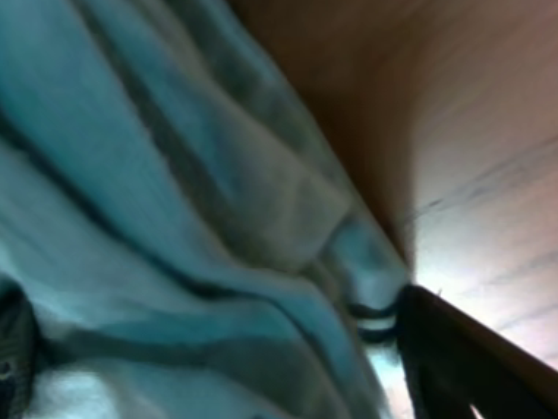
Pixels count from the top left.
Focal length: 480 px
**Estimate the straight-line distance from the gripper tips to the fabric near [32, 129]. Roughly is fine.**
Approximately 5 centimeters.

